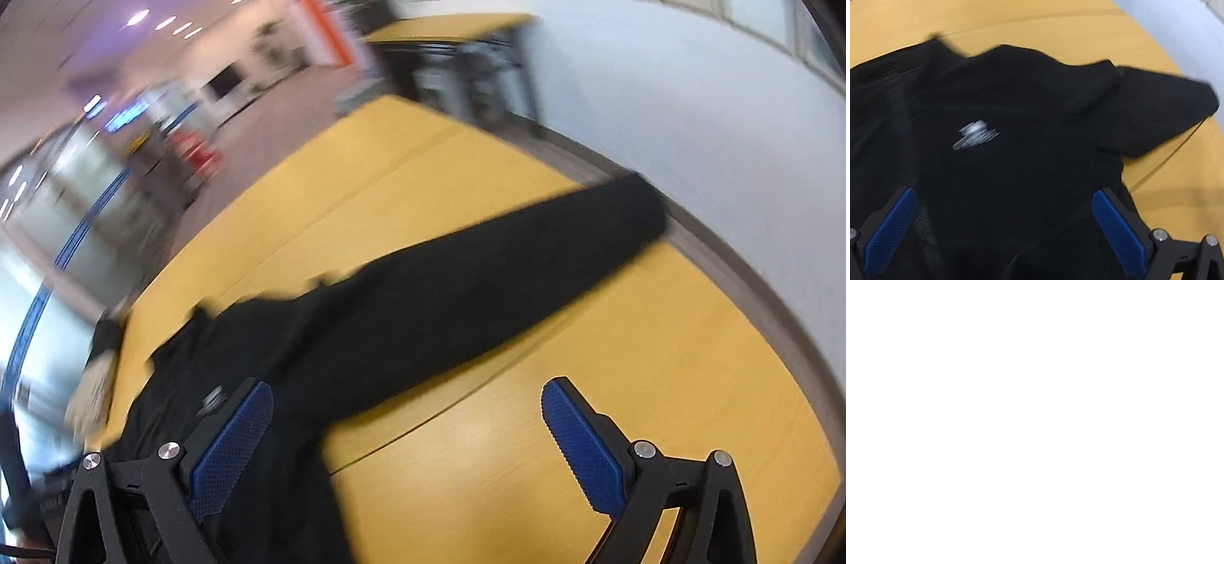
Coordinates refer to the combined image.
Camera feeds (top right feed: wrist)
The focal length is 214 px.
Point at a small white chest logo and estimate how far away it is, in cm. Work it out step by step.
Pixel: (974, 135)
Edges: (969, 123), (977, 145)
Size in pixels = √((977 - 969)² + (145 - 123)²) = 23 px
True size ≈ 3.0 cm
Distance = focal length × true size / size in pixels = 214 × 3.0 / 23 = 27.9 cm
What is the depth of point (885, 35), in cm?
36.1
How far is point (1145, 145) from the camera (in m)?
0.294
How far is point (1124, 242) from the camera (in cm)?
7.1
